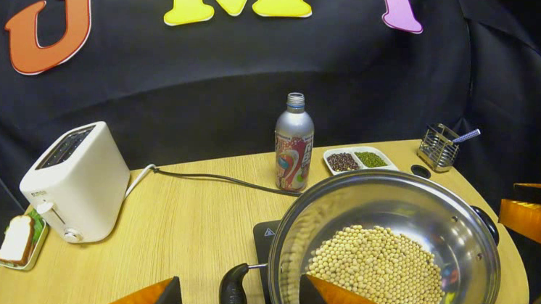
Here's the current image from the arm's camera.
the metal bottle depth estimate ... 32.6 cm
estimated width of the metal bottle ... 5.7 cm
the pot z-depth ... 24.2 cm
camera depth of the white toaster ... 27.4 cm
